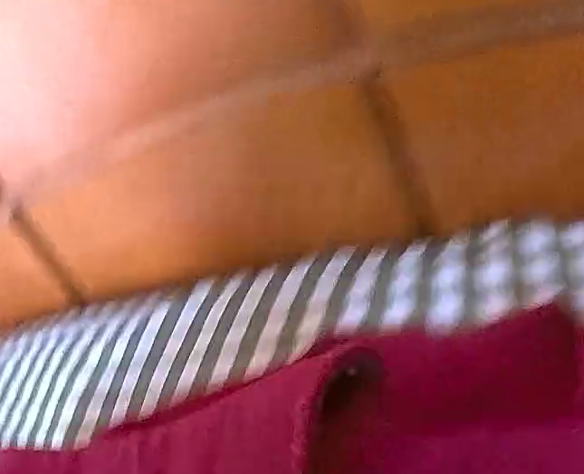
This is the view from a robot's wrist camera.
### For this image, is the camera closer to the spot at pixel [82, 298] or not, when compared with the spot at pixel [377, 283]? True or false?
false

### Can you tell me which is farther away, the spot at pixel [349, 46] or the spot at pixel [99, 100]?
spot at pixel [99, 100]

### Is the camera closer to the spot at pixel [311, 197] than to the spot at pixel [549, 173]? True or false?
false

